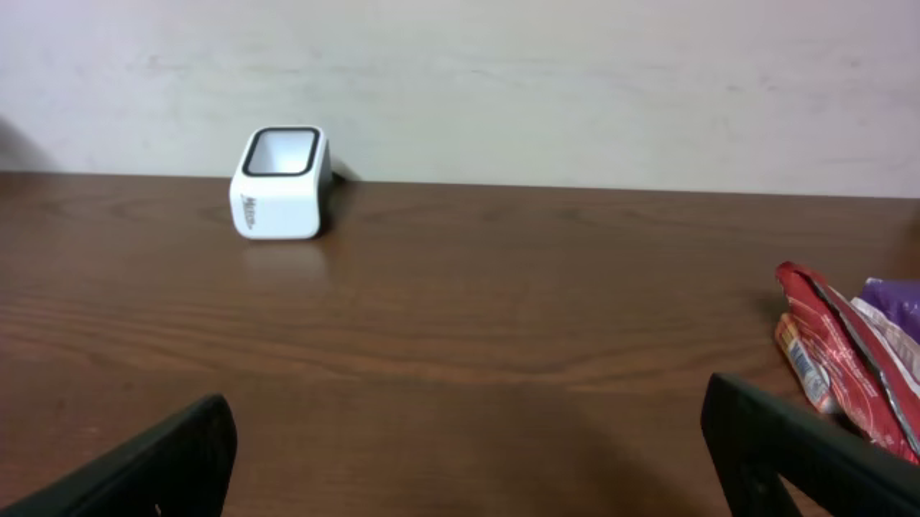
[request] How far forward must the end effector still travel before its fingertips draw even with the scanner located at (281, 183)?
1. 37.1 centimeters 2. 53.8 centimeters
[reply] 1
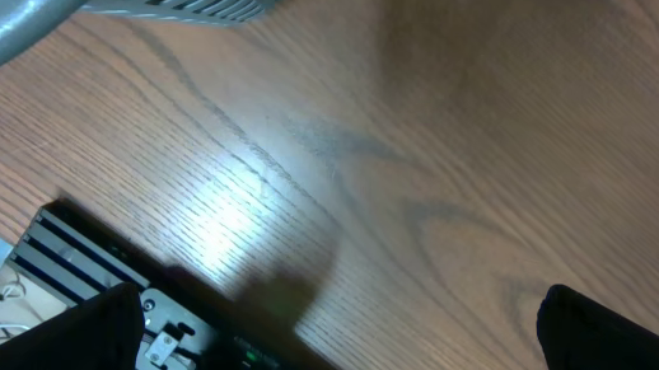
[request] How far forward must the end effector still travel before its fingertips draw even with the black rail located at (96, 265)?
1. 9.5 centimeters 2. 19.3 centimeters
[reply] 2
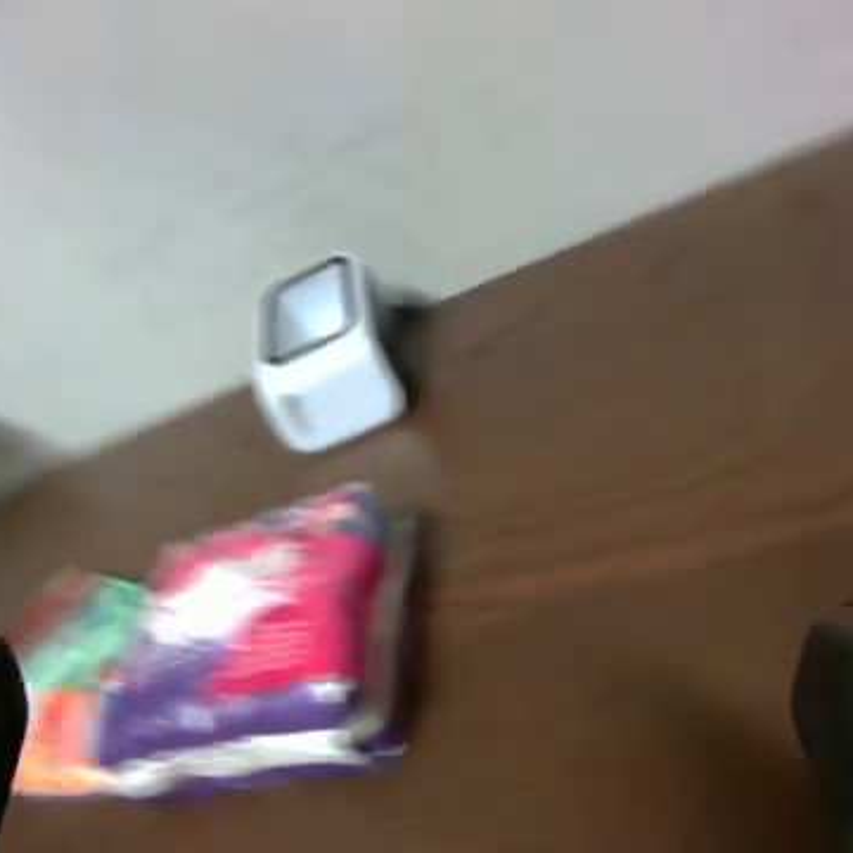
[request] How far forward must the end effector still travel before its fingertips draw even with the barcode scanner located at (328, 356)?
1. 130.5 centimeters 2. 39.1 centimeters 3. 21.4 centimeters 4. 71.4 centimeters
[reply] 2
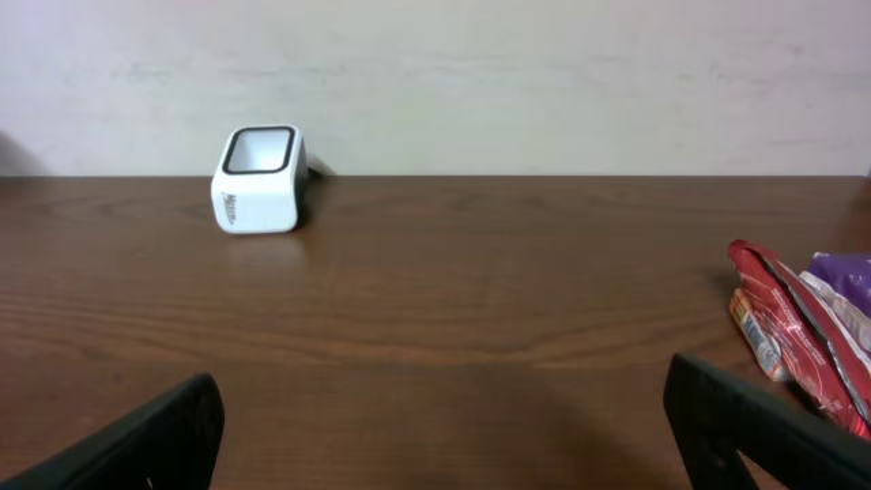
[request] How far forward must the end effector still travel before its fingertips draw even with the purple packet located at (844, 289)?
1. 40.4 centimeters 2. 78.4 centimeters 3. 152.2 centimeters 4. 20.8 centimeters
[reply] 4
